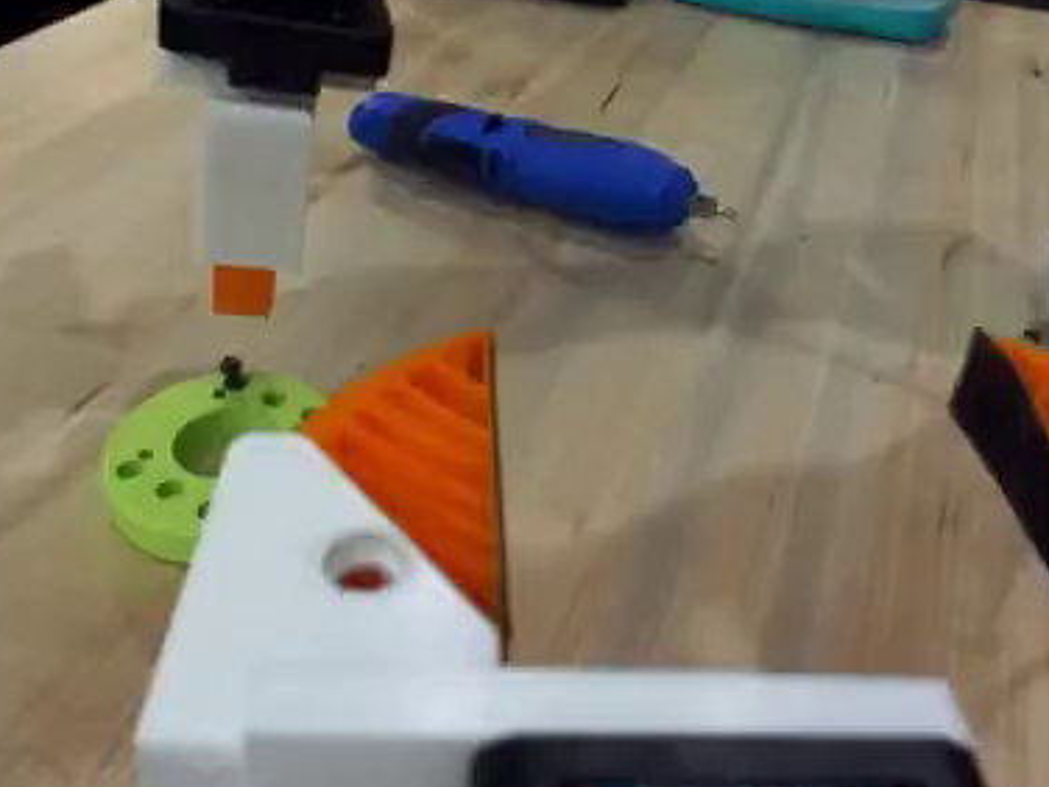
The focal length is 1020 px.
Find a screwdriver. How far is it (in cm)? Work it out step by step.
Location: (528, 157)
Endpoints: (347, 128), (718, 206)
Apparent size = √((718 − 347)² + (206 − 128)²) = 379 px
Real size ≈ 21.6 cm
Distance from the camera = focal length × real size ÷ apparent size = 1020 × 21.6 ÷ 379 = 58.1 cm
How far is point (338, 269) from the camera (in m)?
0.511
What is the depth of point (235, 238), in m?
0.317
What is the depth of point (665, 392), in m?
0.439
